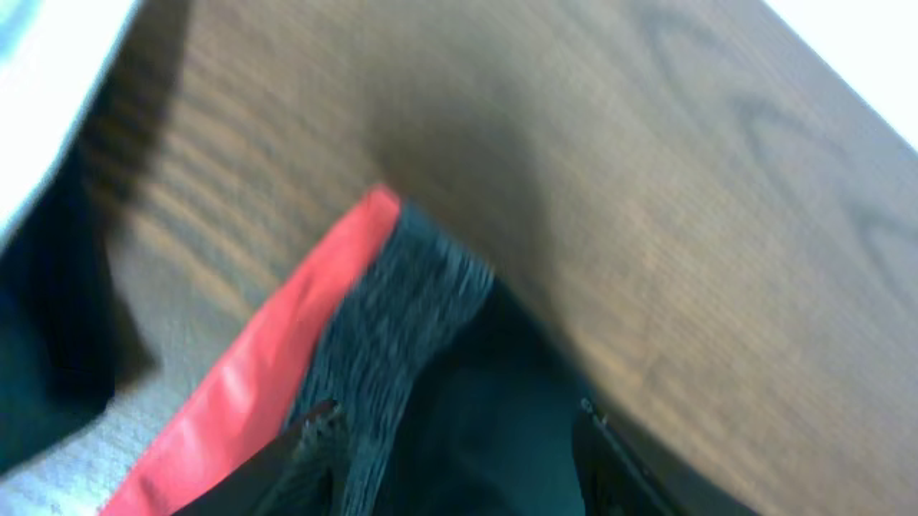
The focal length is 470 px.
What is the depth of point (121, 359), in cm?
14.4
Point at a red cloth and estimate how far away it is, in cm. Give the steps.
Pixel: (227, 422)
Edge pixels: (234, 343), (296, 392)
Size in the image = sqrt((296 - 234)^2 + (392 - 343)^2) = 79 px
Real size: about 2.7 cm
Distance = focal length * real size / size in the image = 470 * 2.7 / 79 = 16.1 cm
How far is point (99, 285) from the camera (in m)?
0.144
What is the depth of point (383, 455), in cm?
16.7
